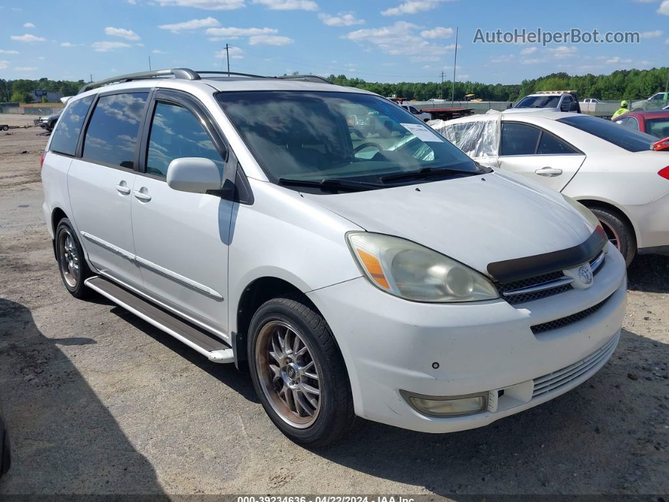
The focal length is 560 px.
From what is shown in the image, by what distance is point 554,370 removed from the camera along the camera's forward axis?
8.26 feet

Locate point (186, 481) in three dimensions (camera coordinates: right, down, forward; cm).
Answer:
(-71, 110, 267)

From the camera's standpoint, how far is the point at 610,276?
2.88m

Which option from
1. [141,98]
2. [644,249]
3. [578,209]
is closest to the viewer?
[578,209]

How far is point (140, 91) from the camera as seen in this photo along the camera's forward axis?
13.2 ft

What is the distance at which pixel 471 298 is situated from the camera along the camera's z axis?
7.78ft

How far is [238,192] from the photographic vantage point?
3.00 meters

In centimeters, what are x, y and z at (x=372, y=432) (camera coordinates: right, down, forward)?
(21, 100, 307)

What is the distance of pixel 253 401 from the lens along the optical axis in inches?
133

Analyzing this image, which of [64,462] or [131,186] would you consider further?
[131,186]

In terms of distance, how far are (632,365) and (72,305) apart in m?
4.55

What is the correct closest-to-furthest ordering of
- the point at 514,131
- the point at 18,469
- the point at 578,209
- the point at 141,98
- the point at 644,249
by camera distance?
the point at 18,469 < the point at 578,209 < the point at 141,98 < the point at 644,249 < the point at 514,131

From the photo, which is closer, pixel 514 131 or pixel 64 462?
pixel 64 462

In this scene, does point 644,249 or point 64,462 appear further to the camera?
point 644,249

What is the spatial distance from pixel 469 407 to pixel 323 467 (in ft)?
2.68

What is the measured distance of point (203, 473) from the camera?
273 cm

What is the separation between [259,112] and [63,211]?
2.58 metres

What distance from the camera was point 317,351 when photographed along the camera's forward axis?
8.43ft

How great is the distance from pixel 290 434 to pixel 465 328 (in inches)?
45.7

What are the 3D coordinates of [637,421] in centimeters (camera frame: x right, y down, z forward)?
(164, 92, 304)

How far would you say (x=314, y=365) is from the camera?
2.66m

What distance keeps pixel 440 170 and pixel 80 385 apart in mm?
2670

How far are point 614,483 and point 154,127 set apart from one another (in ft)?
11.0
